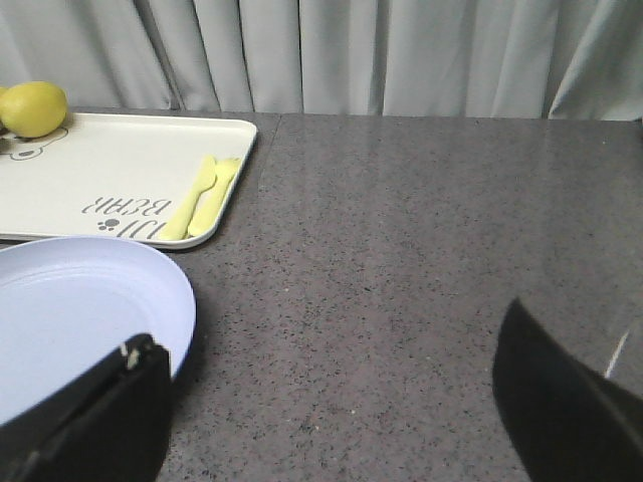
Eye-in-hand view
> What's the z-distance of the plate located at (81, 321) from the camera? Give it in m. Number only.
0.385
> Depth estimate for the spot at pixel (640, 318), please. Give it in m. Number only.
0.386
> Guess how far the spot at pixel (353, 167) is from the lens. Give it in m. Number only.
0.583
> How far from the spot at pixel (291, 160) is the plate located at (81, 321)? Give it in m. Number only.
0.303
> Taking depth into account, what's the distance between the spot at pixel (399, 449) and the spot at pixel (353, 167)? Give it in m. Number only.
0.350
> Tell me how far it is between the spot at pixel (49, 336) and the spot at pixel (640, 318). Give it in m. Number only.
0.451
